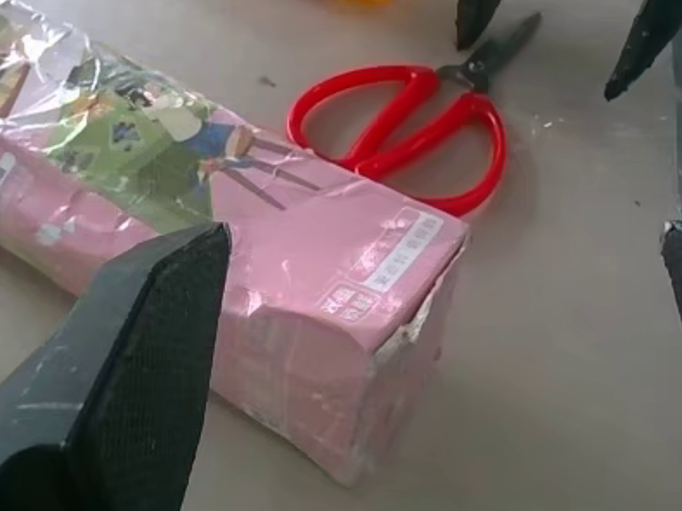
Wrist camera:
Which lies at the greater depth: the spot at [168, 148] or the spot at [33, 371]? The spot at [168, 148]
Which lies at the greater depth: the spot at [393, 392] or the spot at [409, 144]? The spot at [409, 144]
Which lies at the greater depth: the spot at [499, 461] or the spot at [663, 28]? The spot at [663, 28]
does the spot at [63, 217] sit further than 0.5 m away from the lens
Answer yes or no. No
Estimate how far the spot at [63, 217] lies from the spot at [499, 461] in the physical scene. 0.136 m
The spot at [393, 392] is how far from the spot at [168, 148]? 0.093 m
